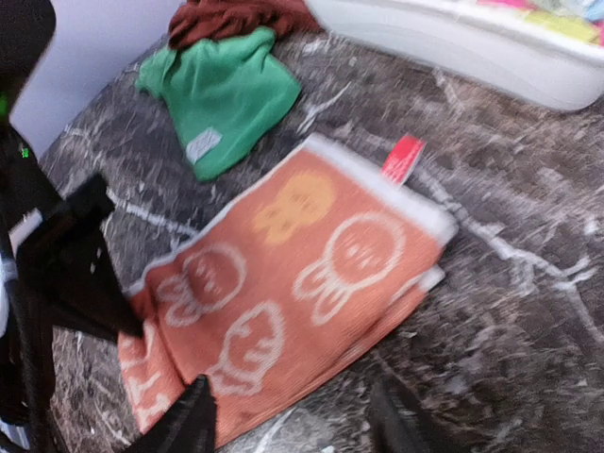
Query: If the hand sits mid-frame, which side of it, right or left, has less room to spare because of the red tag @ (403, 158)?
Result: right
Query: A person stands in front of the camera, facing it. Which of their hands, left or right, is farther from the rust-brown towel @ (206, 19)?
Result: left
